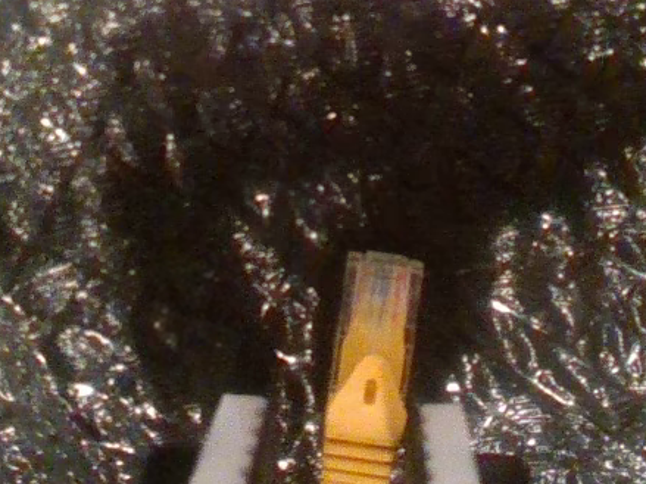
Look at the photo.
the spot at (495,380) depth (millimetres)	143
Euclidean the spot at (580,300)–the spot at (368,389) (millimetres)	35
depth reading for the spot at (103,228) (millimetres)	129
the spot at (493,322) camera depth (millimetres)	139
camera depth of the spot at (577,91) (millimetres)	122
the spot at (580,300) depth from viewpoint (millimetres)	137
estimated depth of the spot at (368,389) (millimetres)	132
